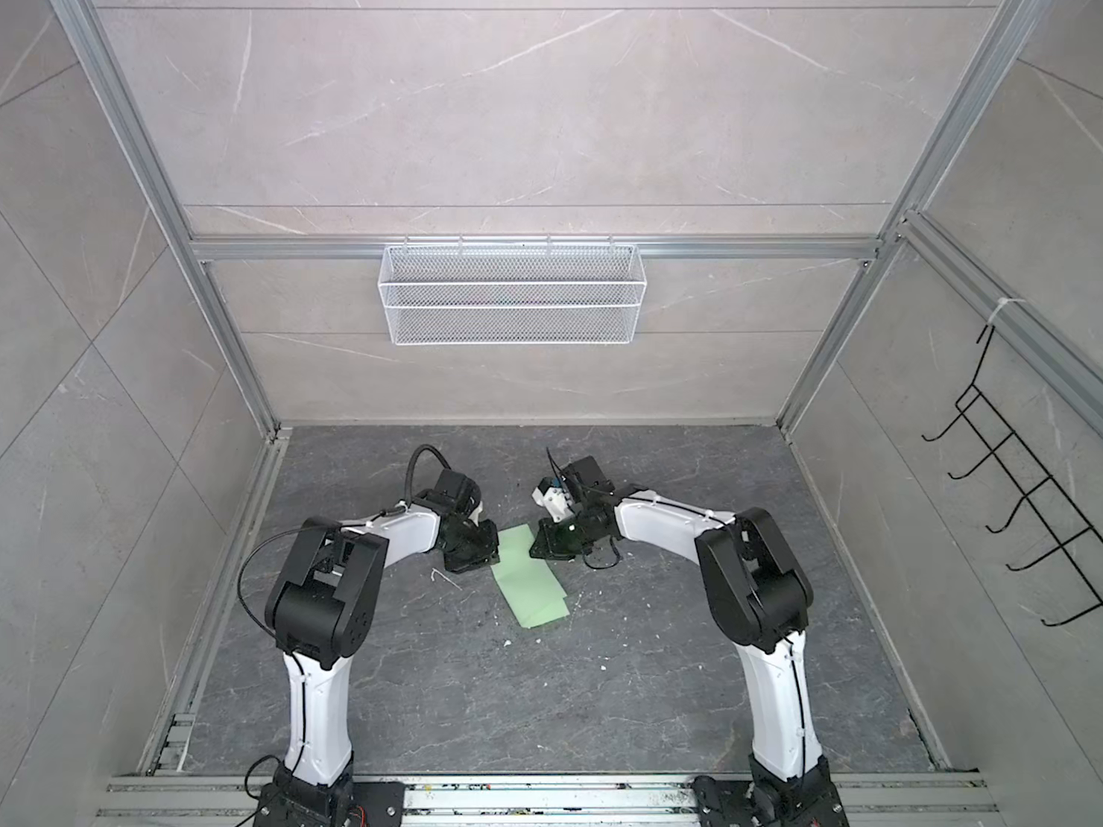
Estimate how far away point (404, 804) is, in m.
0.76
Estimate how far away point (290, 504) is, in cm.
109.6
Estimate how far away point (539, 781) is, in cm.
77.8
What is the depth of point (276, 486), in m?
1.13
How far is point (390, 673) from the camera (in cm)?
87.9
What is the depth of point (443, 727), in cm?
82.1
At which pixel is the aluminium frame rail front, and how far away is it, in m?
(158, 811), 0.760 m
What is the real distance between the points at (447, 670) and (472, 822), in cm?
21.6
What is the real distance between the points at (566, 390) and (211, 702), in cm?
88.3
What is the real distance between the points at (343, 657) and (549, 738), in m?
0.41
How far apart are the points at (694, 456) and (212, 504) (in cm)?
98.7
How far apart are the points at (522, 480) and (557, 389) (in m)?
0.23
